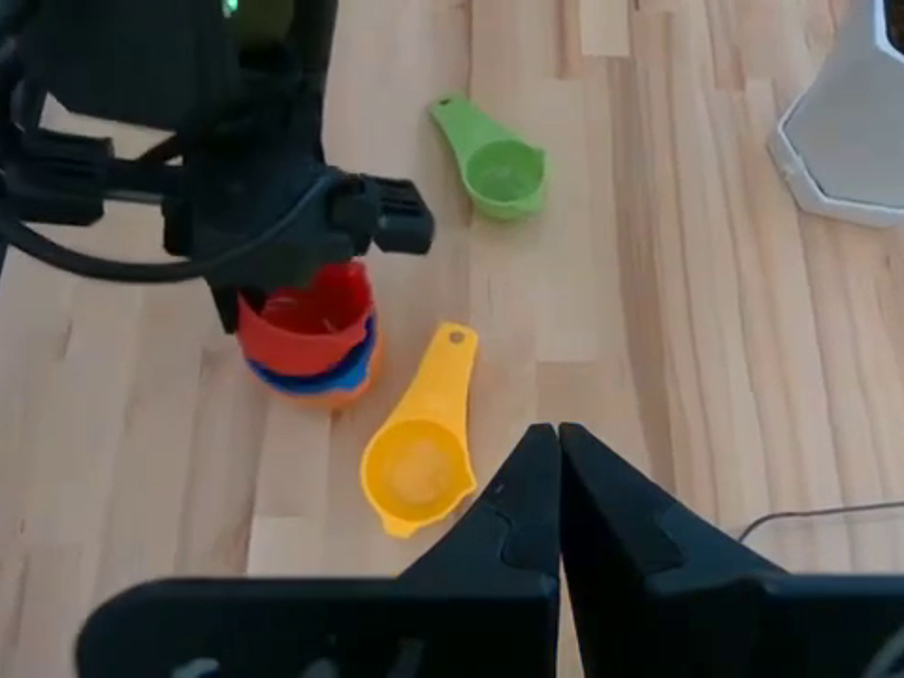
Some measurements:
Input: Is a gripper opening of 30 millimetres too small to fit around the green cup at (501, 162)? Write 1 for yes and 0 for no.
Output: 1
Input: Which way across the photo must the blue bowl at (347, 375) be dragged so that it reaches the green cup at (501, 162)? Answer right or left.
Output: right
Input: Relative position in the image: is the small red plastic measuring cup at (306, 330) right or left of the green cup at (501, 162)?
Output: left
